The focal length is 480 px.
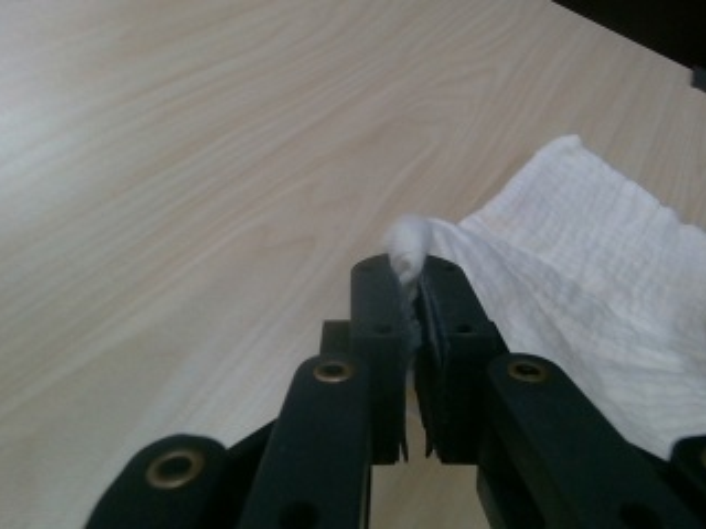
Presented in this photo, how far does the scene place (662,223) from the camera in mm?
277

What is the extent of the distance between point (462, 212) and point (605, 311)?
0.088 meters

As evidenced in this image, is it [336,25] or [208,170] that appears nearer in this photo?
[208,170]

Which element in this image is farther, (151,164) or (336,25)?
(336,25)

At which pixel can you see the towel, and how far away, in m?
(596, 236), 0.266 m

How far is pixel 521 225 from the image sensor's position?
0.264 metres

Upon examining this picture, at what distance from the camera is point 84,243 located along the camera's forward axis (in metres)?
0.202

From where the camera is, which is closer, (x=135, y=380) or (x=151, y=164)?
(x=135, y=380)

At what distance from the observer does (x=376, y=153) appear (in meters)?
0.279

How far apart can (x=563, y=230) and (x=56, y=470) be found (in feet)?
0.839

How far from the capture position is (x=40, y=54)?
0.271 m

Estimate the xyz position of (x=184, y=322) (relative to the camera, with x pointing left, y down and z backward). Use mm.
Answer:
(67, 23, -191)

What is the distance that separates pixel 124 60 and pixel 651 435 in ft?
1.107

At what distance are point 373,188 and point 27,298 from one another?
0.544 ft

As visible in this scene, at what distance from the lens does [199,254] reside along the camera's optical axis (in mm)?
212

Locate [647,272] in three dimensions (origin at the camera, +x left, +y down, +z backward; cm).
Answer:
(-15.8, 0.4, -25.4)

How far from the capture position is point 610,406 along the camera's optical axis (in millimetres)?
209

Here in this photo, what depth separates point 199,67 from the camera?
0.966 feet
